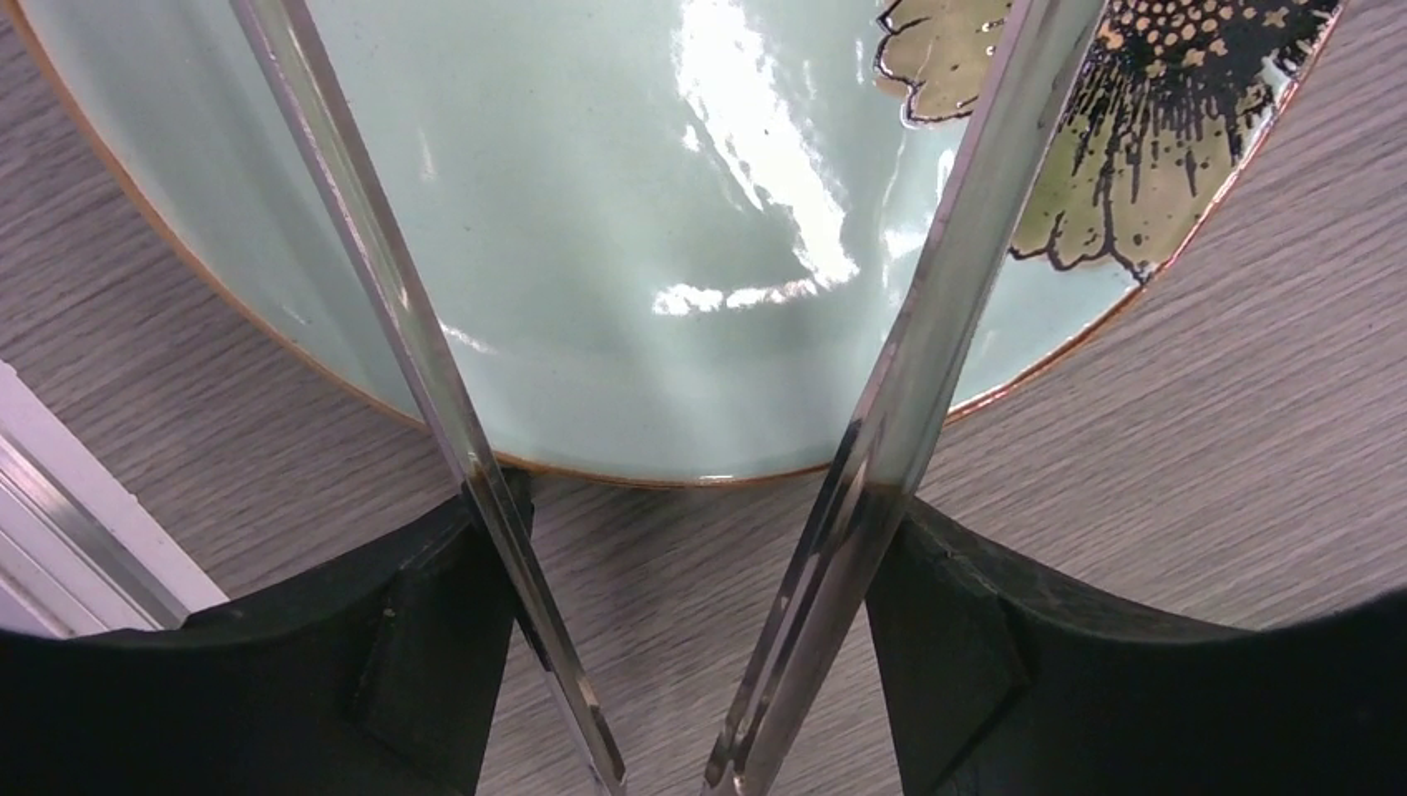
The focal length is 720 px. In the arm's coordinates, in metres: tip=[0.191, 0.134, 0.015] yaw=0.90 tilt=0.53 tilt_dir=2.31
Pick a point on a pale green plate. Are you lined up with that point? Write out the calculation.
Pale green plate: at (664, 249)
Going straight down, the gripper lands at: (688, 473)
Offset right in the image: about -0.004 m
Offset up in the image: about 0.050 m
Image right, in the arm's axes = (cos(yaw), sin(yaw)) = (cos(0.90), sin(0.90)) = (0.622, 0.783)
Image up, in the arm's axes = (-sin(yaw), cos(yaw)) = (-0.783, 0.622)
Move = offset right * image right + offset up * image up = -0.004 * (0.622, 0.783) + 0.050 * (-0.783, 0.622) = (-0.042, 0.028) m
Target = tip + move = (0.191, 0.134) + (-0.042, 0.028) = (0.149, 0.162) m
Distance to move = sqrt((-0.042)^2 + 0.028^2) = 0.050 m
Lined up (within 0.02 m)? 0.050 >= 0.02, so no
